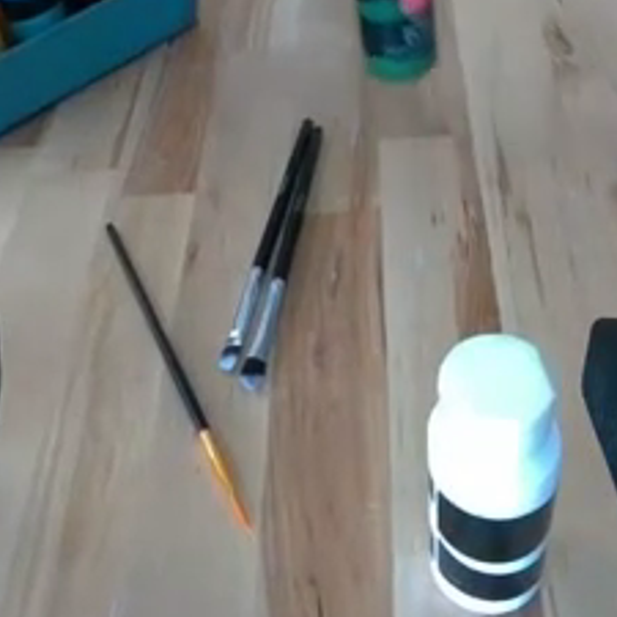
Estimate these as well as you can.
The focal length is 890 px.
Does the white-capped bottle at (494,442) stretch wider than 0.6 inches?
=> yes
